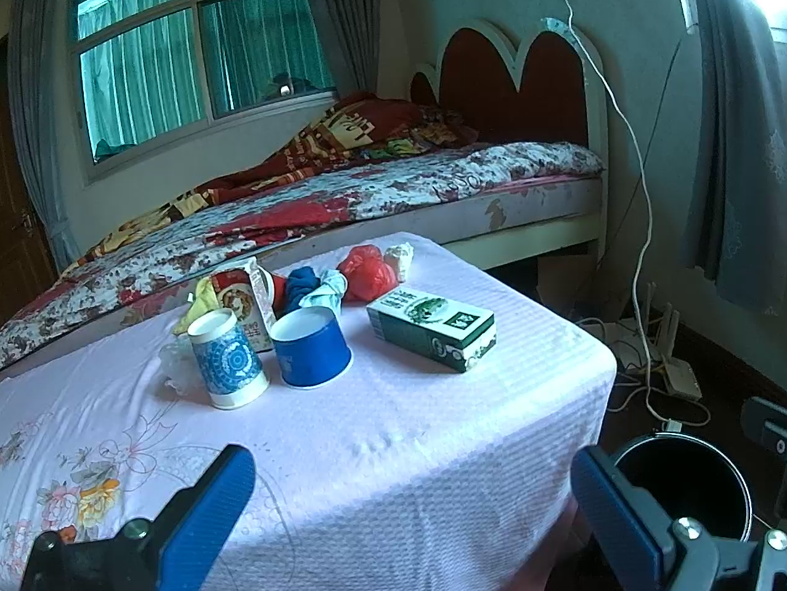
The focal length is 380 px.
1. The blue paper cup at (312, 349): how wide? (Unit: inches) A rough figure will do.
3
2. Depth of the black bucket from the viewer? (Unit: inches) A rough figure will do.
17
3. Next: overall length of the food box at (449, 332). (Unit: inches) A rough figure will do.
5
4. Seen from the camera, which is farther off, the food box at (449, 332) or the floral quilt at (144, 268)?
floral quilt
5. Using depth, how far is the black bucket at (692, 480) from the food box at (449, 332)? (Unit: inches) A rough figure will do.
18
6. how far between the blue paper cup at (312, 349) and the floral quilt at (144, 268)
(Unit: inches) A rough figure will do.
22
